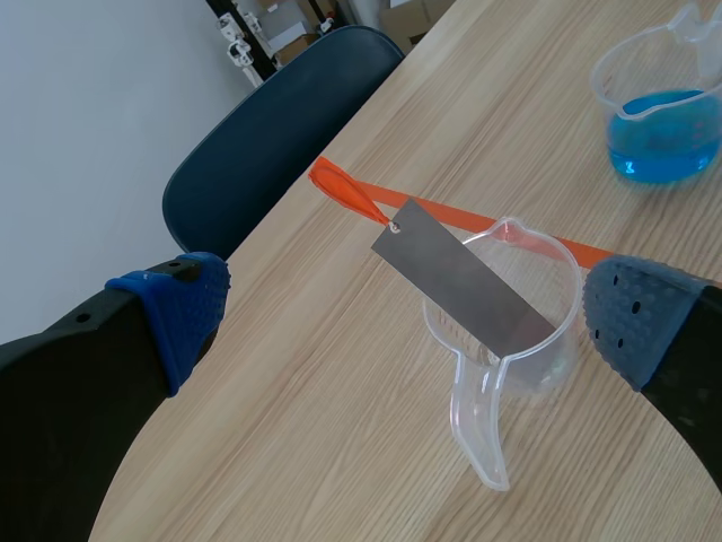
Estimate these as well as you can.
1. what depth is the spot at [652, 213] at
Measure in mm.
It's about 339 millimeters away.
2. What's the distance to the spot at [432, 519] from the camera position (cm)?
The depth is 28.7 centimeters.
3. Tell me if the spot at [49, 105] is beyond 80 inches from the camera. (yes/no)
no
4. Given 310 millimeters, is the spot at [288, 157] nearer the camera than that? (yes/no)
no
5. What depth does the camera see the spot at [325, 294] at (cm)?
About 45.1 centimeters from the camera.
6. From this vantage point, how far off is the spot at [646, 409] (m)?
Close to 0.268 meters.
